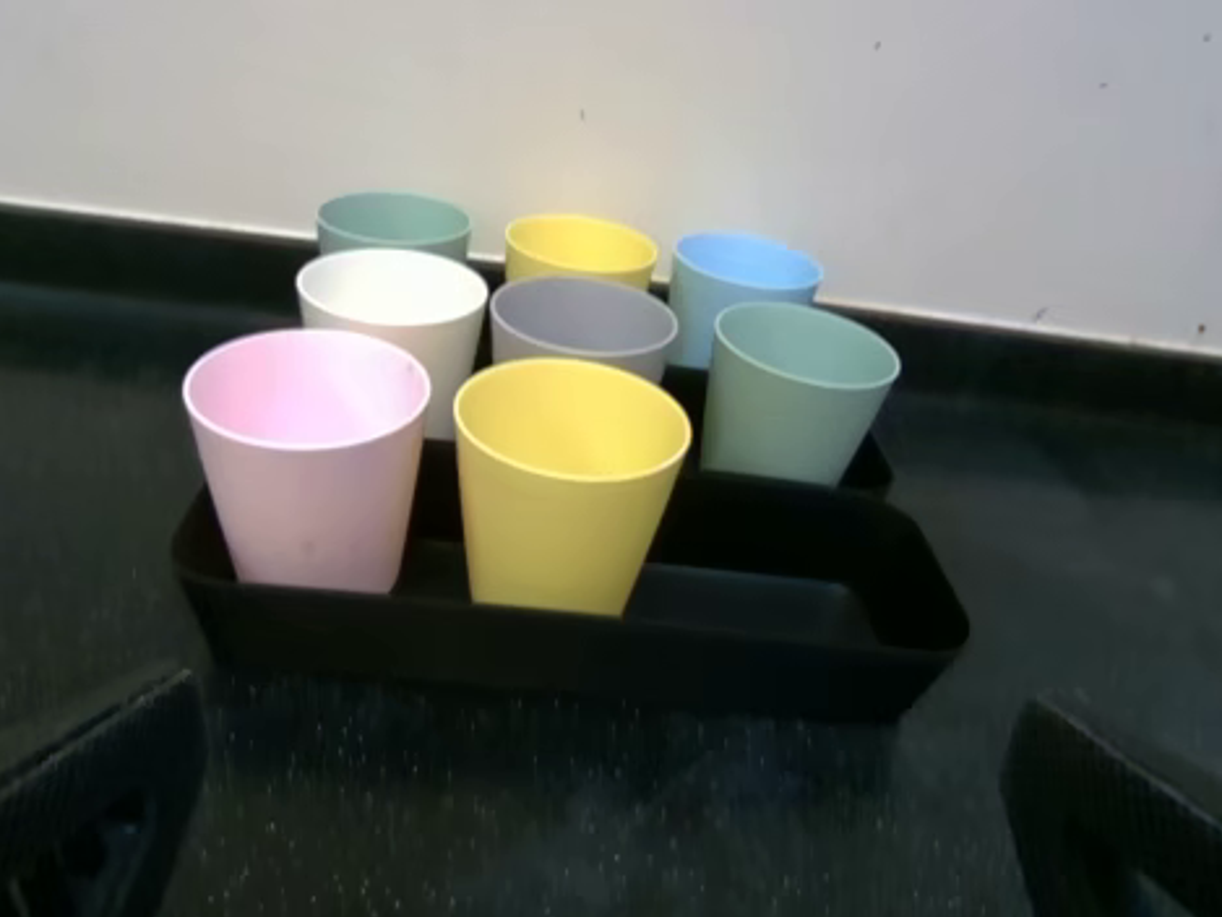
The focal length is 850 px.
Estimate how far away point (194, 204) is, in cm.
48.3
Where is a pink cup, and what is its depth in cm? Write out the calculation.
Location: (303, 394)
Opposite edges: (290, 585), (311, 331)
Apparent span = √((311 − 290)² + (585 − 331)²) = 255 px
Actual span ≈ 8.8 cm
Distance from the camera = focal length × actual span ÷ apparent span = 850 × 8.8 ÷ 255 = 29.3 cm
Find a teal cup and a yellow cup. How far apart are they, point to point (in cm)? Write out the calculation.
Teal cup: pixel (767, 399), depth ≈ 32.9 cm
Yellow cup: pixel (574, 431), depth ≈ 30.5 cm
Offset across the image ≈ 7.7 cm
Depth offset = 32.9 − 30.5 = 2.4 cm
Straight-line distance = √(offset across the image² + depth offset²) = √(7.7² + 2.4²) = 8.1 cm
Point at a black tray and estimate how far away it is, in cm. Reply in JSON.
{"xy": [762, 600], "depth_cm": 33.8}
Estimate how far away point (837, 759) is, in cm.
28.1
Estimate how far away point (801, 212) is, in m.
0.47
